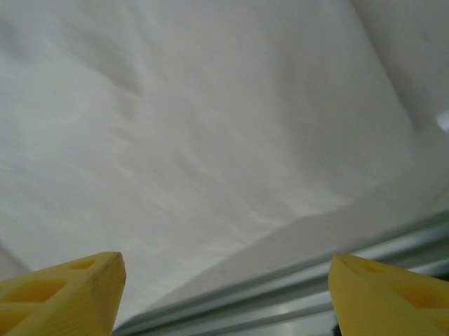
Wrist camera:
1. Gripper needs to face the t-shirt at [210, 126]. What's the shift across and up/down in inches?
0.4in to the left; 0.6in up.
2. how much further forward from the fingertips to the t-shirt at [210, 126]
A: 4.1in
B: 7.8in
A
